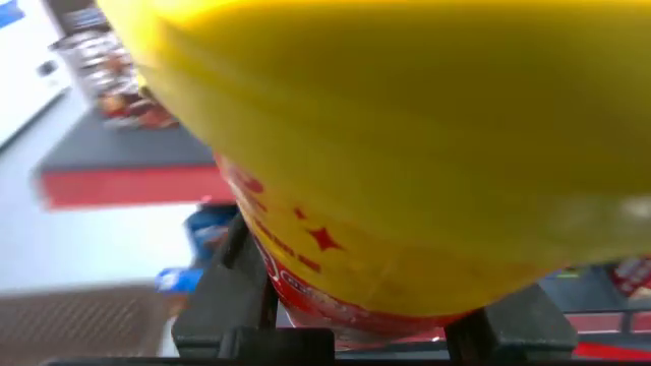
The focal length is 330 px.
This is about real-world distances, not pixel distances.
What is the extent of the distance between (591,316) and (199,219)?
77.0 cm

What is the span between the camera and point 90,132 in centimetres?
37.2

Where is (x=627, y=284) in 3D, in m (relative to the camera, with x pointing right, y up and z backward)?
(0.577, -0.185, -0.629)

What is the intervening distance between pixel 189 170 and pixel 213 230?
1.053ft

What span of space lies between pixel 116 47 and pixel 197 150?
5.00 inches

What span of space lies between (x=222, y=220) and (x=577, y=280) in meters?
0.721

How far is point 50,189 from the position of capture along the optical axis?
349 millimetres

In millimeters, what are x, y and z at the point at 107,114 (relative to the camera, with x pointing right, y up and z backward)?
(-248, 83, -374)

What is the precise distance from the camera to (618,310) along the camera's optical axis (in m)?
0.628

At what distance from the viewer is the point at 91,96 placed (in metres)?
0.360

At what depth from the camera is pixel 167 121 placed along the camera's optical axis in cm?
38.1

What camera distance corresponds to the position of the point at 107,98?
1.185 ft

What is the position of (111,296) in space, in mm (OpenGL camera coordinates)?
(-193, -99, -297)

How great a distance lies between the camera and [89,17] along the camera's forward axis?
1.013 feet

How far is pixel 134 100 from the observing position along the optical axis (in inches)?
14.27

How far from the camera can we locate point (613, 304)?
63.6cm
